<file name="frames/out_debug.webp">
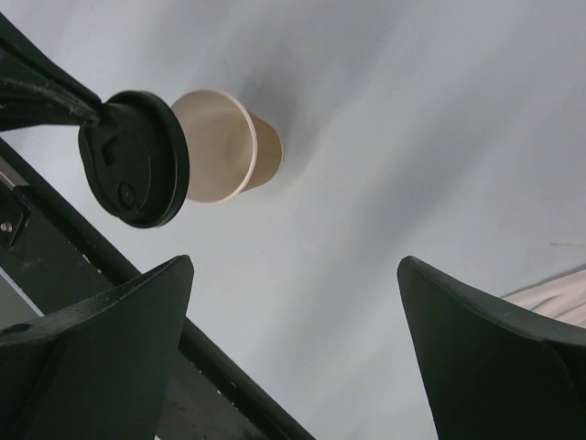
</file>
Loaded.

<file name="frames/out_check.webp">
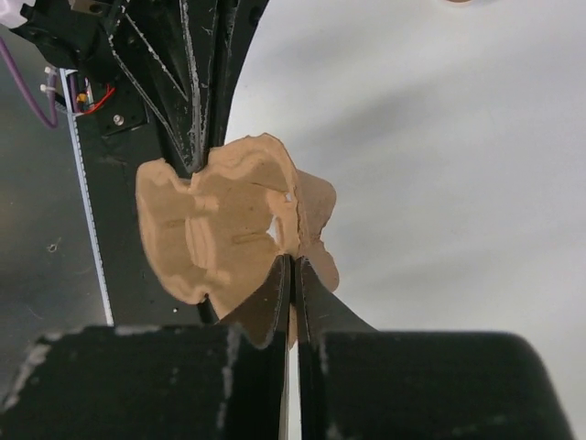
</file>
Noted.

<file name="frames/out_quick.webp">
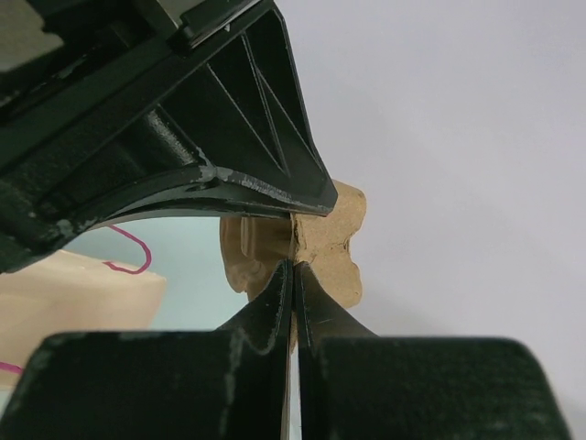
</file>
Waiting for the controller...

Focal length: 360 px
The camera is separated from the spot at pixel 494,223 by 0.588 m.
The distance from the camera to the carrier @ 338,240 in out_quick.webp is 0.164 m.
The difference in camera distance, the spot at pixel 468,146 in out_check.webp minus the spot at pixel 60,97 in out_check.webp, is -0.114 m.
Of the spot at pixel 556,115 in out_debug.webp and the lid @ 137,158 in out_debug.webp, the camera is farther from the spot at pixel 556,115 in out_debug.webp.
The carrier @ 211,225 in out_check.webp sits 0.206 m from the camera.
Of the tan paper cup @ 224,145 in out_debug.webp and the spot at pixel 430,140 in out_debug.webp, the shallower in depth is the spot at pixel 430,140 in out_debug.webp.
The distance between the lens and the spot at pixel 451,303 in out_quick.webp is 0.638 m.
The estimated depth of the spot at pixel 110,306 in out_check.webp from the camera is 0.478 m.
